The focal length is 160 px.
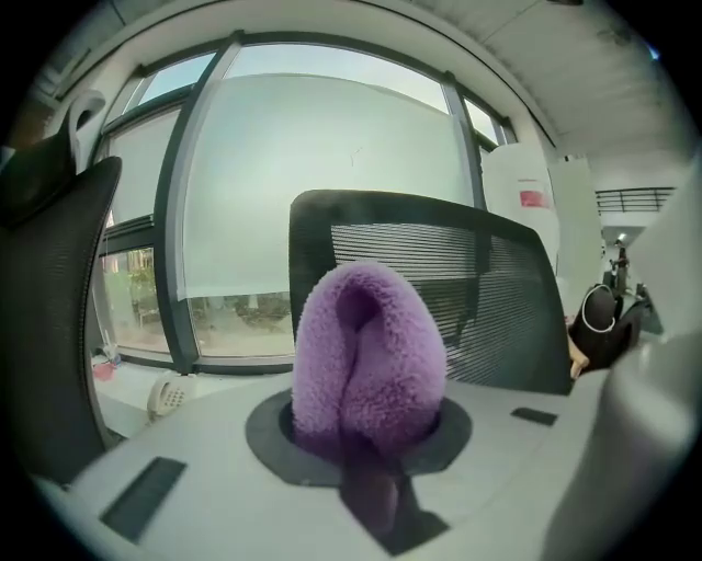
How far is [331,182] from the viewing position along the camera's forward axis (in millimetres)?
708

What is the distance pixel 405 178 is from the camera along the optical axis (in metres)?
0.808

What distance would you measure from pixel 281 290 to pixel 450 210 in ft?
2.303

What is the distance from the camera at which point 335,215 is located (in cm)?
16.6

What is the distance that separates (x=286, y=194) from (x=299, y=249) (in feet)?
2.185

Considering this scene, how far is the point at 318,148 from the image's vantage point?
66.4 centimetres

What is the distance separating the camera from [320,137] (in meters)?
0.657

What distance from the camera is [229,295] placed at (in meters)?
0.650

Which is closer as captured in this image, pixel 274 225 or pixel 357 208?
pixel 357 208

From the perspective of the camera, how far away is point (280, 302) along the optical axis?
2.360 feet

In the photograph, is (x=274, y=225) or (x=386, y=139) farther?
(x=386, y=139)

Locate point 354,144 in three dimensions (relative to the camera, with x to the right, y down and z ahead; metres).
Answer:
(0.009, -0.709, 0.708)

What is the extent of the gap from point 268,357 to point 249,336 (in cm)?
14.1

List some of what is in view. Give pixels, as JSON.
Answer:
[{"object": "fluffy purple cloth", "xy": [368, 340]}]

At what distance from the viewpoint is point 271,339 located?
0.730m

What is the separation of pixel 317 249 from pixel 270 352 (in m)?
0.791

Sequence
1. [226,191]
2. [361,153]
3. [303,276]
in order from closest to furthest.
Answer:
[303,276]
[226,191]
[361,153]

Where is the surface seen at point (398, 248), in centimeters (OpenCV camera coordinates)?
(5.1, -3.7, 18.0)
